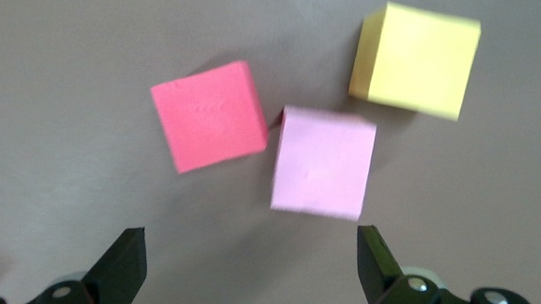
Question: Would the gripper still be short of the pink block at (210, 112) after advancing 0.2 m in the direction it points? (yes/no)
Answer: No.

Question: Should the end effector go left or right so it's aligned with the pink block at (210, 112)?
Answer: left

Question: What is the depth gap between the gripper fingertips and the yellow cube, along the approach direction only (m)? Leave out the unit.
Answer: 0.076

